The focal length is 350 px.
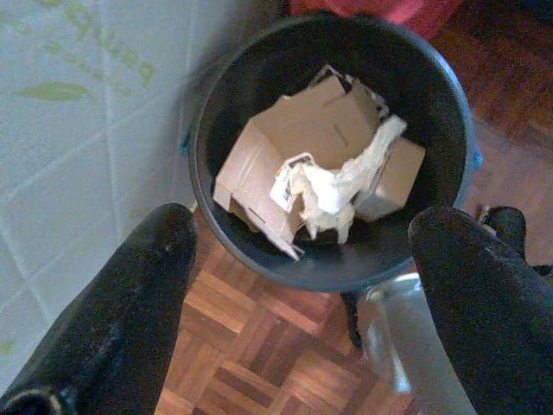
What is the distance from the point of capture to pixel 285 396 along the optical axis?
64.2 cm

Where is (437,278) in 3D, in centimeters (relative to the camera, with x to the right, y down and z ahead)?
(3.9, 1.8, 8.8)

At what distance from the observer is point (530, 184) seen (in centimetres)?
63.5

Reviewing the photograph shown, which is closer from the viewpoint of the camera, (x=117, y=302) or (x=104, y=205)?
(x=117, y=302)

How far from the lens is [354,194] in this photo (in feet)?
1.557

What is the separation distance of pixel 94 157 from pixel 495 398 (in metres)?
0.308

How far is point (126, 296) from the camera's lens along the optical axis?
0.064 metres

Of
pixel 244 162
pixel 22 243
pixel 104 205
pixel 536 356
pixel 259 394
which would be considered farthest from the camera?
pixel 259 394

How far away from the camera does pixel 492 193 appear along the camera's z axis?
63.9 cm

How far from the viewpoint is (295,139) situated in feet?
1.582

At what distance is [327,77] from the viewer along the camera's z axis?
1.565 ft

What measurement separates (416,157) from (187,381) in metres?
0.559

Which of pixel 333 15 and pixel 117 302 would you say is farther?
pixel 333 15

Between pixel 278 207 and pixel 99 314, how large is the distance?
1.381ft

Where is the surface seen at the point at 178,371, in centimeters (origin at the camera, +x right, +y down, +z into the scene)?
(-19.3, 30.4, 65.8)

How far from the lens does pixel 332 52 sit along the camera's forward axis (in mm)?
454

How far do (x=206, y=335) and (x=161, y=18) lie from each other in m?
0.540

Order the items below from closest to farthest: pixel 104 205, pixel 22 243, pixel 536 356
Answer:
pixel 536 356
pixel 22 243
pixel 104 205

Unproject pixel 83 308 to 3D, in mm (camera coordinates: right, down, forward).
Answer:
(-35, 17, 61)

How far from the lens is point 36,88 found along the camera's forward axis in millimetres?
210

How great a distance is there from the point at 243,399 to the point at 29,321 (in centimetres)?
43.2

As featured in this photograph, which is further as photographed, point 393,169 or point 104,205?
point 393,169

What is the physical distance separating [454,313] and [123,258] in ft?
0.239
